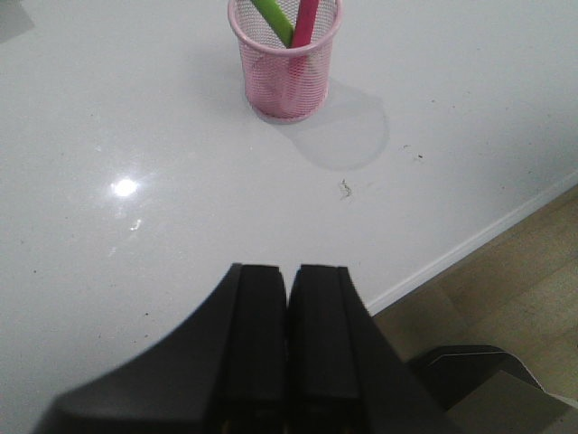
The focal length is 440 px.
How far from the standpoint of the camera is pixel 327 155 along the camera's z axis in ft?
1.331

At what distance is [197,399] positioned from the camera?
0.210ft

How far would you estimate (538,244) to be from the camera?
1028mm

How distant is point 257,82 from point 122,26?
188mm

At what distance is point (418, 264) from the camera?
1.198 feet

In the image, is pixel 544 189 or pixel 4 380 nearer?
pixel 4 380

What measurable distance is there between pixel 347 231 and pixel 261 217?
2.94 inches

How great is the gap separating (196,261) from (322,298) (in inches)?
11.24

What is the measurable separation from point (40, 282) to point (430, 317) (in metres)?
0.817

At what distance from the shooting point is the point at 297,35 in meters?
0.374

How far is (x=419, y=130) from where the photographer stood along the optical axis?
16.30 inches

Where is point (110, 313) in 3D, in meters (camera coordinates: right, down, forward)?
(-0.142, 0.092, 0.354)

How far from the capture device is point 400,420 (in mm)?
65

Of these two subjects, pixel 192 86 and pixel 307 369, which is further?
pixel 192 86

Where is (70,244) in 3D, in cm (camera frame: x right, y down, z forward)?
(-18.4, 4.0, 37.6)

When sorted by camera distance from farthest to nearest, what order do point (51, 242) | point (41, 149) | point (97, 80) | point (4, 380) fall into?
1. point (97, 80)
2. point (41, 149)
3. point (51, 242)
4. point (4, 380)

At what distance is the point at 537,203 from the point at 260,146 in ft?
0.811

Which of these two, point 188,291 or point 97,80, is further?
point 97,80

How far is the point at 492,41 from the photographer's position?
0.452 metres

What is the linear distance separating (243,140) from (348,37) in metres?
0.158

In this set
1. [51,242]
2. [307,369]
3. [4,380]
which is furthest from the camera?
[51,242]

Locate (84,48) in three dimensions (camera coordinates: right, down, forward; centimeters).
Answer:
(-21.0, -15.2, 45.8)

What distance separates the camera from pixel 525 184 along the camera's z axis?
1.283ft
